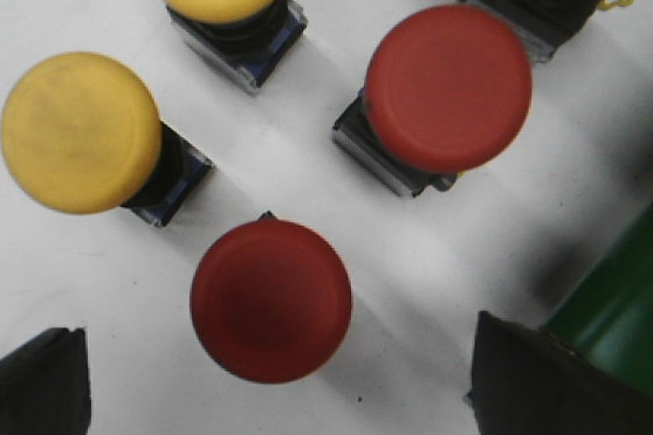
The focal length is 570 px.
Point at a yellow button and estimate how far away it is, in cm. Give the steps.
Pixel: (80, 124)
Edges: (23, 76), (137, 189)
Size in the image = √((137 − 23)² + (189 − 76)²) = 161 px
Real size ≈ 3.7 cm
Depth = focal length × real size ÷ size in the image = 570 × 3.7 ÷ 161 = 13.1 cm
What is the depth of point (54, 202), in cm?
13.5
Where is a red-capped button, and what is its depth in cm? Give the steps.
Pixel: (448, 74)
Edges: (388, 149), (509, 28)
Size in the image = √((509 − 388)² + (149 − 28)²) = 171 px
Real size ≈ 3.8 cm
Depth = focal length × real size ÷ size in the image = 570 × 3.8 ÷ 171 = 12.7 cm
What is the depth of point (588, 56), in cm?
20.4
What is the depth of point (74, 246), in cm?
20.9
